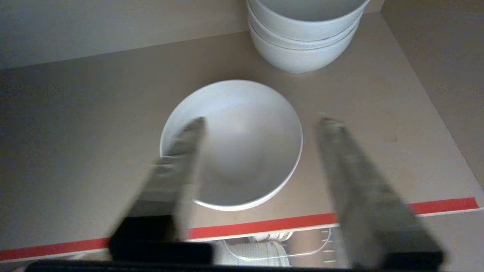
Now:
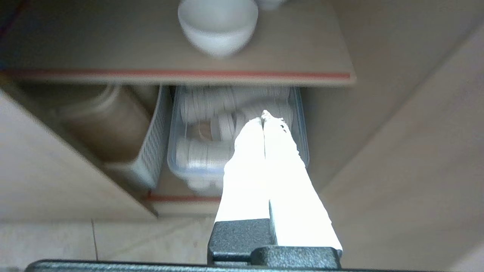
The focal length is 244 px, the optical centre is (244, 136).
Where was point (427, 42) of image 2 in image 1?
out of view
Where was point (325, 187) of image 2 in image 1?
out of view
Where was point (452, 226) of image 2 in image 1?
out of view
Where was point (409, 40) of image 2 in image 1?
out of view
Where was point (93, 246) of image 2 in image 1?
out of view
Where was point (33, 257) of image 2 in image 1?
out of view
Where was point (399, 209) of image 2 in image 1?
out of view
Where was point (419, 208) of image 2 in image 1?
out of view
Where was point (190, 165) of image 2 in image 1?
out of view
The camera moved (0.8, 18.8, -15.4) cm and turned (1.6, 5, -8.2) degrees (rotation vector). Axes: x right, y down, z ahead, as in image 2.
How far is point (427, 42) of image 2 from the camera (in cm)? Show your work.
In image 1: out of view, so can't triangulate
Depth by eye: about 21.6 cm
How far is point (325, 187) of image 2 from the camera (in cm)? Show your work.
In image 1: out of view, so can't triangulate
Depth by eye: about 48.2 cm
